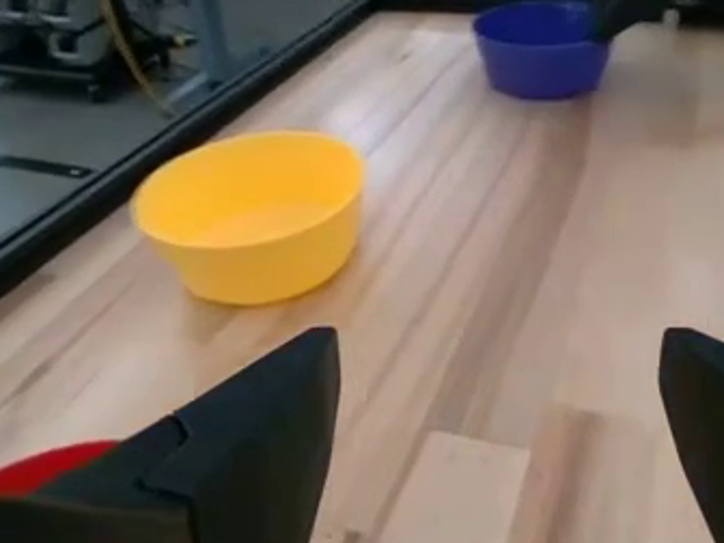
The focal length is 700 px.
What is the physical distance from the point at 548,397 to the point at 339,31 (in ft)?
1.809

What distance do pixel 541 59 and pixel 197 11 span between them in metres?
3.135

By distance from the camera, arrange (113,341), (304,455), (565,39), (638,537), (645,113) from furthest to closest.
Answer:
(565,39) > (645,113) > (113,341) > (638,537) > (304,455)

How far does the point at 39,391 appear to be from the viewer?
334 mm

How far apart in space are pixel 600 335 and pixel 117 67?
3419 mm

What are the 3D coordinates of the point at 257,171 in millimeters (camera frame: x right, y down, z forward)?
(-61, -60, 423)

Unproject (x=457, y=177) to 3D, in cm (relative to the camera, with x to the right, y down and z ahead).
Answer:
(6.5, -6.3, 46.5)

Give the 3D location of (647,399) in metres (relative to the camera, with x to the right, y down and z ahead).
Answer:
(0.120, 0.054, 0.284)

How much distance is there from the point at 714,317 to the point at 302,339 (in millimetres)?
282

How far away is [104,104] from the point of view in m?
3.100

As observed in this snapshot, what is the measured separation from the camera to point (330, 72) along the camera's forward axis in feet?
2.157

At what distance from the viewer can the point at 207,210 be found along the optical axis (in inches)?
16.40

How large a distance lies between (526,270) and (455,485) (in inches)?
5.58

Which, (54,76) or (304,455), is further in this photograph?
(54,76)

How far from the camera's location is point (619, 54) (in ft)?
2.036

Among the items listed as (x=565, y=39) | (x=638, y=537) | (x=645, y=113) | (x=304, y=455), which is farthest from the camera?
(x=565, y=39)

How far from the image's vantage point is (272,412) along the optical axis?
0.079m

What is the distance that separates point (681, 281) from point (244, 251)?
8.74 inches

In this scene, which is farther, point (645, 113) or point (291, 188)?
point (645, 113)

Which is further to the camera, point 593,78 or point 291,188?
point 593,78

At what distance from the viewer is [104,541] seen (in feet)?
0.164

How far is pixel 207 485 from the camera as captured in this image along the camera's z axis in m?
0.065

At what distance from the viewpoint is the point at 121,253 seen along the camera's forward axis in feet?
1.383
